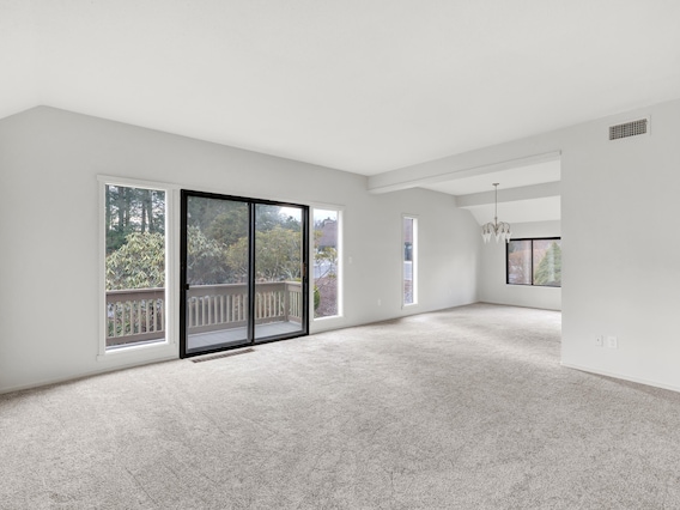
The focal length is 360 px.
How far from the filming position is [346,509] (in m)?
1.79

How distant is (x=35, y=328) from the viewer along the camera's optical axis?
11.8 ft

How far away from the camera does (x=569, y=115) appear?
11.9 feet

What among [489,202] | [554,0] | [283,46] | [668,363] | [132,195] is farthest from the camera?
[489,202]

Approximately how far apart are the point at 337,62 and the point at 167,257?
3.06 meters

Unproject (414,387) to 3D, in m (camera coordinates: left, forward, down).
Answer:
(-0.72, 3.42, 1.27)

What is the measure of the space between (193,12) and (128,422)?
2877 mm

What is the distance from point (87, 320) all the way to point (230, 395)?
1.83 m

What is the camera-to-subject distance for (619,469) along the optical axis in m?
2.06

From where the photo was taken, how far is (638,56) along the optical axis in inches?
100

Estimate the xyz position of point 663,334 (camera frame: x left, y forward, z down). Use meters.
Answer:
(-3.11, 3.32, 0.76)

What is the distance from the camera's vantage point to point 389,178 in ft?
20.3

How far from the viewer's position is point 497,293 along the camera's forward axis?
9177mm

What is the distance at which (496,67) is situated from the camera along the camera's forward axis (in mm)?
2727

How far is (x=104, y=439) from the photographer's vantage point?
2546 millimetres

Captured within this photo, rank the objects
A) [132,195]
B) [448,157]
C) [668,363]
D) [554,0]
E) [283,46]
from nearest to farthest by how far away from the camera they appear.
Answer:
1. [554,0]
2. [283,46]
3. [668,363]
4. [132,195]
5. [448,157]

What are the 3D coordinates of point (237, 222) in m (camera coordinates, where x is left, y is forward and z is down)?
(1.40, 5.01, -0.45)

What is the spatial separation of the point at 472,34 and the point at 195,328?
14.3ft

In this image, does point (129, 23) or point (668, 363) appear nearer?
point (129, 23)

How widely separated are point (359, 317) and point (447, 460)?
14.1 ft

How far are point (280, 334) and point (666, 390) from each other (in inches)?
178

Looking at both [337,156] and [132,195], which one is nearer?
[132,195]

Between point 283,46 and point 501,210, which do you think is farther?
point 501,210
